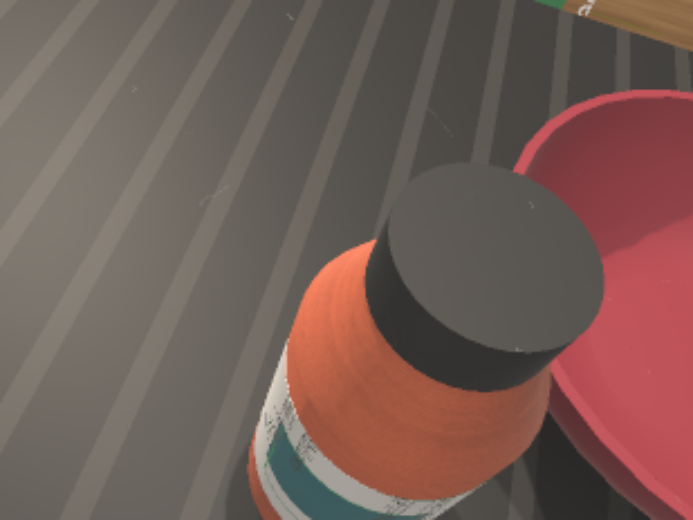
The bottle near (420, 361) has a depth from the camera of 9.7 centimeters.
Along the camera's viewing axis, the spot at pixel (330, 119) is 24.5 centimeters out.
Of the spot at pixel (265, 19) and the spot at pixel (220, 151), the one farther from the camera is the spot at pixel (265, 19).
